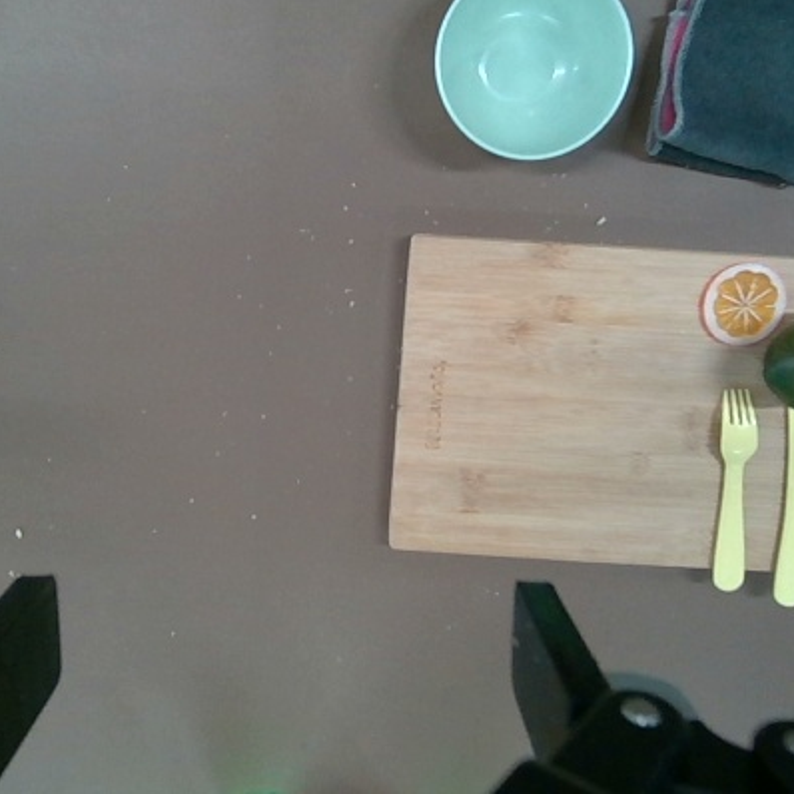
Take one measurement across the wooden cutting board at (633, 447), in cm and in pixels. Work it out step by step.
True span ≈ 23.7 cm
Edges: (627, 562), (646, 249)
Span in pixels = √((646 - 627)² + (562 - 249)²) = 314 px
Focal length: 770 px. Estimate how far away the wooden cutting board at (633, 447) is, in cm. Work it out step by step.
Distance = focal length × true span / span in pixels = 770 × 23.7 / 314 = 58.1 cm
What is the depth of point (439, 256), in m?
0.54
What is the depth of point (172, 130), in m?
0.54
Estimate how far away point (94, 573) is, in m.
0.61
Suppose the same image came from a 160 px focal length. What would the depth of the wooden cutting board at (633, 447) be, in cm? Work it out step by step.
Distance = focal length × true span / span in pixels = 160 × 23.7 / 314 = 12.1 cm
